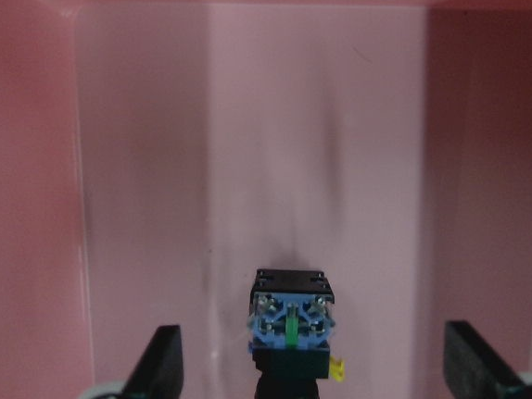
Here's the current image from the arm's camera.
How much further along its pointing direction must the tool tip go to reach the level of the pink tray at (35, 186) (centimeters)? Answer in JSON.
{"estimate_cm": 1.0}
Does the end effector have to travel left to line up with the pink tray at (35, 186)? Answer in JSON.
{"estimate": true}
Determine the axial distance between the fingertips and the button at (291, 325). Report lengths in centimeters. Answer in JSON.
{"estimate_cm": 1.7}
